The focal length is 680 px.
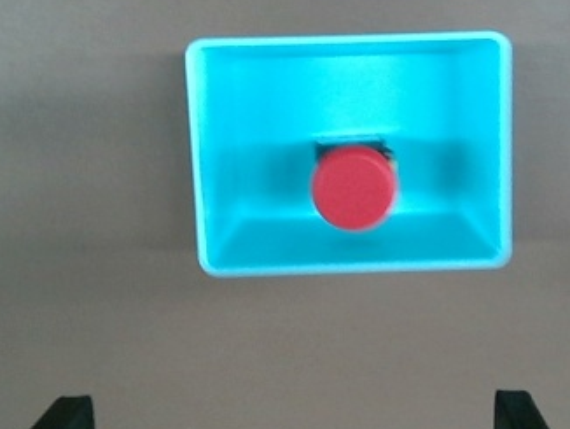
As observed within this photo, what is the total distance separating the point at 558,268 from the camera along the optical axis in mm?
386

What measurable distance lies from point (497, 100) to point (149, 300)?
0.754 feet

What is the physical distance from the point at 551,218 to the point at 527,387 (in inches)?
4.17

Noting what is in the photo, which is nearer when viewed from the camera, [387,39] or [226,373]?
[387,39]

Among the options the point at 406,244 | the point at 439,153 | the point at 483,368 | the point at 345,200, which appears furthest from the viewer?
the point at 483,368

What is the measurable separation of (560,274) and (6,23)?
13.44 inches

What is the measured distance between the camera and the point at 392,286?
0.396 m

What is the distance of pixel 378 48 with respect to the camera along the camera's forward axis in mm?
343

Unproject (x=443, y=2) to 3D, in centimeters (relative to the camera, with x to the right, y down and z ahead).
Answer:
(8.5, -11.4, 35.1)

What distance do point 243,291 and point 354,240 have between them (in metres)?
0.078

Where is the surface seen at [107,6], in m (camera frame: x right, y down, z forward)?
(-0.096, -0.113, 0.366)

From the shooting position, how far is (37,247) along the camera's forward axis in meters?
0.406

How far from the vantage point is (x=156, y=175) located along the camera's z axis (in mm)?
389

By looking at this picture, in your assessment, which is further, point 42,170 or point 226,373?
point 226,373

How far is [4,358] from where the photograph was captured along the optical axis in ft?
1.396

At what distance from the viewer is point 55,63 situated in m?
0.376

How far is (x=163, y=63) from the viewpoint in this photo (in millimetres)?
372

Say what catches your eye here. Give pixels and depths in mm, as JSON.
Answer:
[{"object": "cyan bin", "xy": [231, 146], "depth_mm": 376}]
